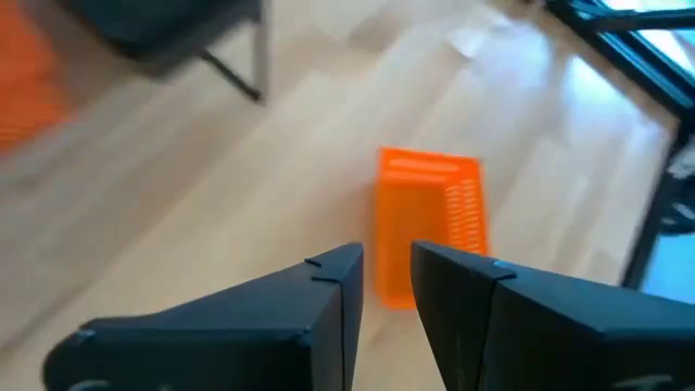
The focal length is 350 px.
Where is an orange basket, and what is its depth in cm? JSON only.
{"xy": [430, 205], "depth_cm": 42.1}
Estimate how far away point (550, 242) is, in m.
0.46
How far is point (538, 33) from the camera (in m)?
0.57
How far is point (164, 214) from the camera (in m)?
0.34
